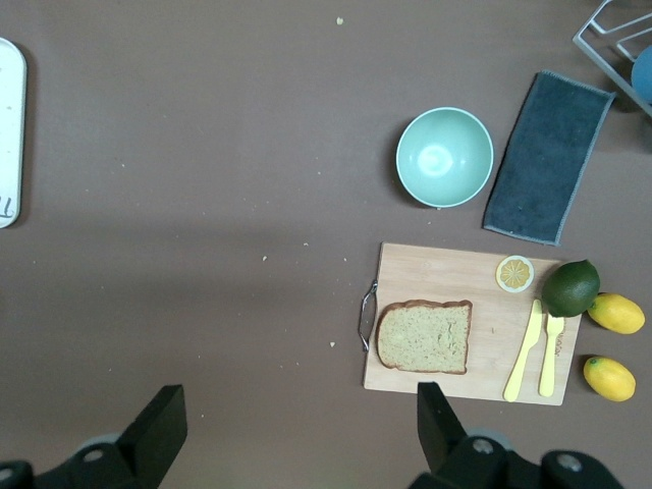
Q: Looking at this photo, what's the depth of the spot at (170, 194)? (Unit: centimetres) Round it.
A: It's roughly 58 centimetres from the lens.
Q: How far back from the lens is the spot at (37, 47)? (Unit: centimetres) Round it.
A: About 54 centimetres from the camera.
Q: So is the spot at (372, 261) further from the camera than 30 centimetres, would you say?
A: yes
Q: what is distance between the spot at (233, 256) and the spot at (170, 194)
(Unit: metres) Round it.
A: About 0.13 metres, straight-line.
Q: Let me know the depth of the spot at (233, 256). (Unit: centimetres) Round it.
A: Estimated at 59 centimetres.
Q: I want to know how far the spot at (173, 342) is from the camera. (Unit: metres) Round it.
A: Maybe 0.61 metres.
